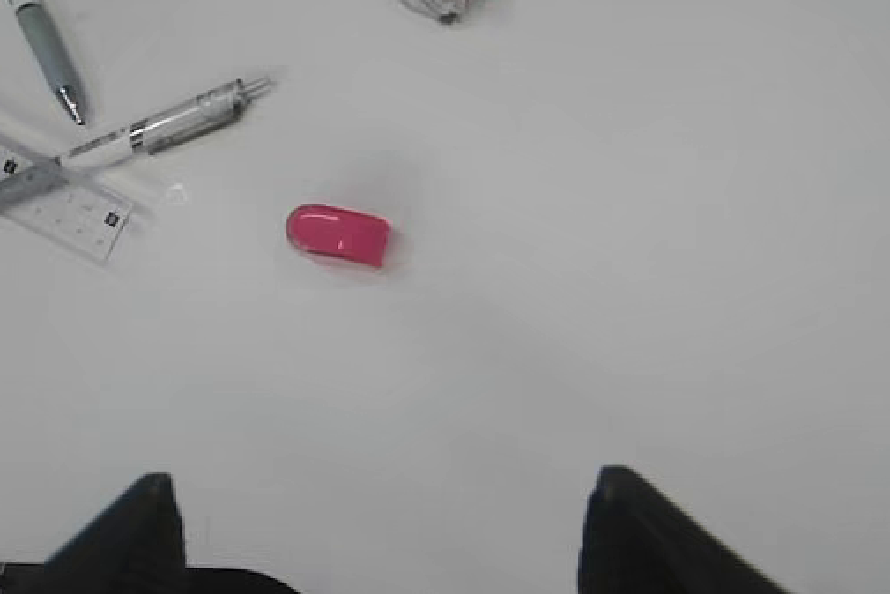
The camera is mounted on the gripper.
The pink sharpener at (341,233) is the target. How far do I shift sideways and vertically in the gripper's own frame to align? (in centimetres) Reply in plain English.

In the tool frame, pointing the fingers straight at the pink sharpener at (341,233) calls for a shift of 1.0 centimetres to the left and 3.2 centimetres down.

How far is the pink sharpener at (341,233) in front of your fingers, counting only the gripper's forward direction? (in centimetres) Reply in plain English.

Along the gripper's pointing direction, the pink sharpener at (341,233) lies ahead of the fingertips by 20.7 centimetres.

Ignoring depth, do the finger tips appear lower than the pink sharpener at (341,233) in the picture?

Yes.

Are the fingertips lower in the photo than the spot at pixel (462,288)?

Yes.

